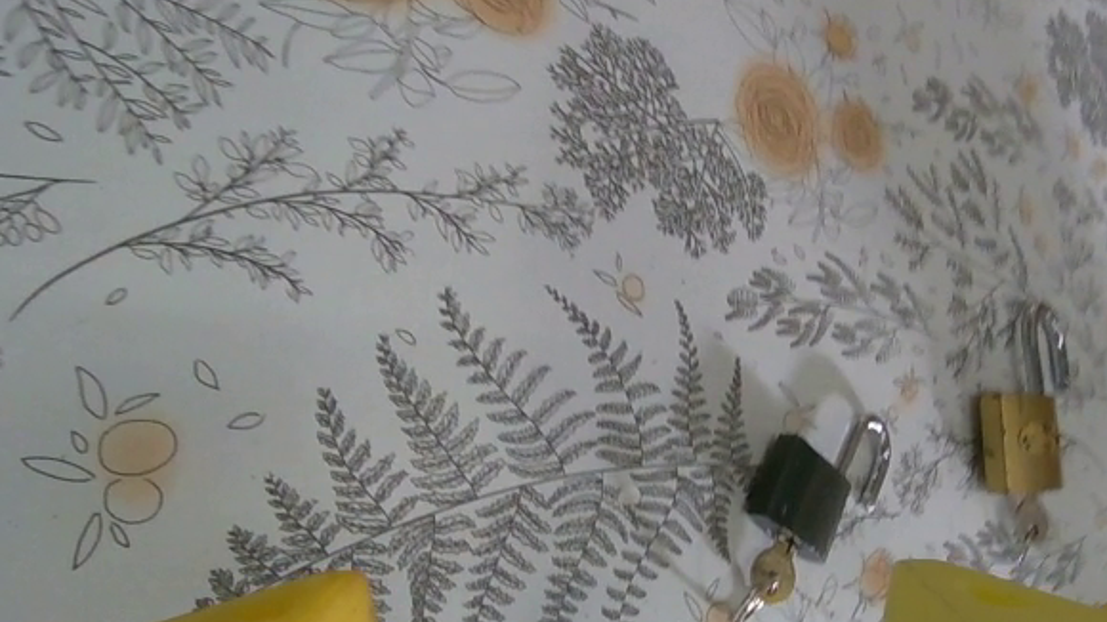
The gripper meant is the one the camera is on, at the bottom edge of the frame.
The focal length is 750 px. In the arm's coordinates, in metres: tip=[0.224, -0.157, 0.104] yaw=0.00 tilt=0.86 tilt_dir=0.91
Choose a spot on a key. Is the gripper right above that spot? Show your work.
Key: at (770, 575)
Spot straight below the gripper: (396, 548)
Offset right in the picture ≈ 0.114 m
Offset up in the picture ≈ -0.016 m
Picture right, in the arm's axes = (cos(yaw), sin(yaw)) = (cos(0.00), sin(0.00)) = (1.000, 0.000)
Picture up, in the arm's axes = (-sin(yaw), cos(yaw)) = (0.000, 1.000)
Move = offset right * picture right + offset up * picture up = 0.114 * (1.000, 0.000) + (-0.016) * (0.000, 1.000) = (0.114, -0.016) m
Target = tip + move = (0.224, -0.157) + (0.114, -0.016) = (0.338, -0.173) m
Length of the move = sqrt(0.114^2 + (-0.016)^2) = 0.115 m
Lined up (within 0.02 m)? 0.115 >= 0.02, so no
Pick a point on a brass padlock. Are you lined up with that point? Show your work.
Brass padlock: at (1022, 437)
Spot straight below the gripper: (396, 548)
Offset right in the picture ≈ 0.238 m
Offset up in the picture ≈ 0.027 m
Picture right, in the arm's axes = (cos(yaw), sin(yaw)) = (cos(0.00), sin(0.00)) = (1.000, 0.000)
Picture up, in the arm's axes = (-sin(yaw), cos(yaw)) = (0.000, 1.000)
Move = offset right * picture right + offset up * picture up = 0.238 * (1.000, 0.000) + 0.027 * (0.000, 1.000) = (0.238, 0.027) m
Target = tip + move = (0.224, -0.157) + (0.238, 0.027) = (0.462, -0.130) m
Length of the move = sqrt(0.238^2 + 0.027^2) = 0.240 m
Lined up (within 0.02 m)? 0.240 >= 0.02, so no
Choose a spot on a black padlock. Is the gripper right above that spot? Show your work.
Black padlock: at (798, 495)
Spot straight below the gripper: (396, 548)
Offset right in the picture ≈ 0.116 m
Offset up in the picture ≈ 0.008 m
Picture right, in the arm's axes = (cos(yaw), sin(yaw)) = (cos(0.00), sin(0.00)) = (1.000, 0.000)
Picture up, in the arm's axes = (-sin(yaw), cos(yaw)) = (0.000, 1.000)
Move = offset right * picture right + offset up * picture up = 0.116 * (1.000, 0.000) + 0.008 * (0.000, 1.000) = (0.116, 0.008) m
Target = tip + move = (0.224, -0.157) + (0.116, 0.008) = (0.340, -0.149) m
Length of the move = sqrt(0.116^2 + 0.008^2) = 0.116 m
Lined up (within 0.02 m)? 0.116 >= 0.02, so no
